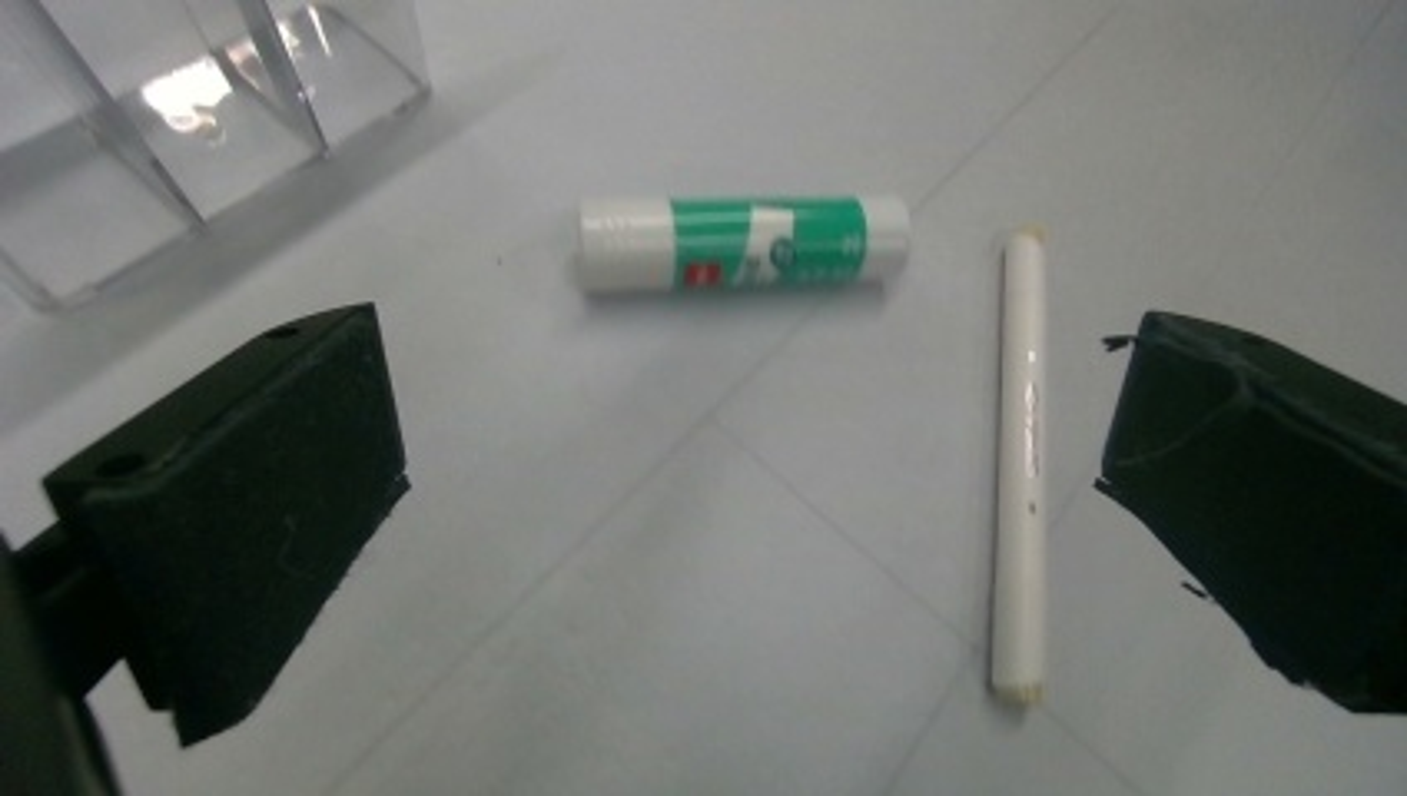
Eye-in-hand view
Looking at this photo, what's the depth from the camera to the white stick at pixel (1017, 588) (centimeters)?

18 centimeters

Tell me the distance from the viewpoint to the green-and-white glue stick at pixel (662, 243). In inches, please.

8 inches

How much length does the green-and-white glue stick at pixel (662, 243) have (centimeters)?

9 centimeters

